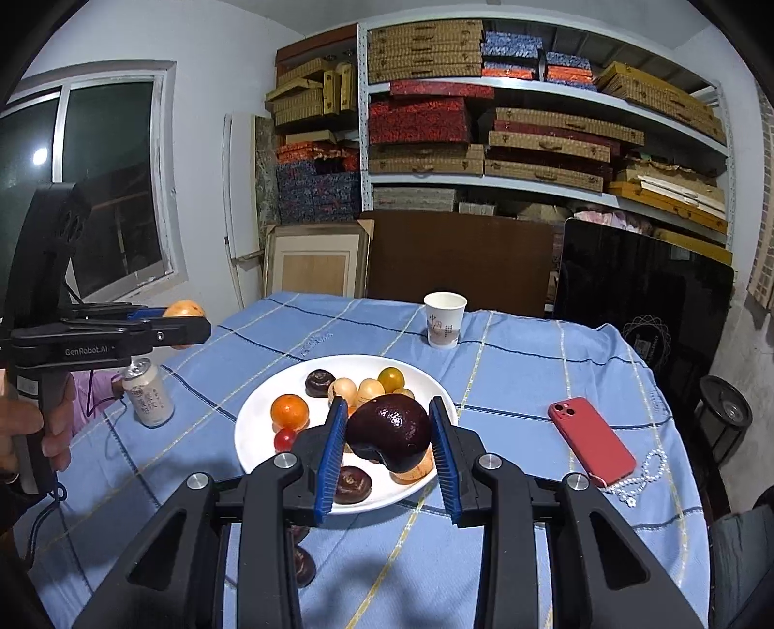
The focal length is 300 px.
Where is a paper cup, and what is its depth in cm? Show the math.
Pixel: (444, 320)
Endpoints: (445, 292), (445, 348)
Apparent size = 348 - 292 = 56 px
Real size ≈ 9.9 cm
Depth = focal length × real size / apparent size = 300 × 9.9 / 56 = 53.0 cm
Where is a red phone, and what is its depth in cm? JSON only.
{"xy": [591, 443], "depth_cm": 28.8}
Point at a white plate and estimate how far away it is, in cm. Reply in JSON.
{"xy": [257, 426], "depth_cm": 32.7}
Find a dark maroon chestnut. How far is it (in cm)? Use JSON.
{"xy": [390, 431], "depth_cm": 10.4}
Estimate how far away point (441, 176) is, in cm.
117.7
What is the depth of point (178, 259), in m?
1.172
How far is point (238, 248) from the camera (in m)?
1.453
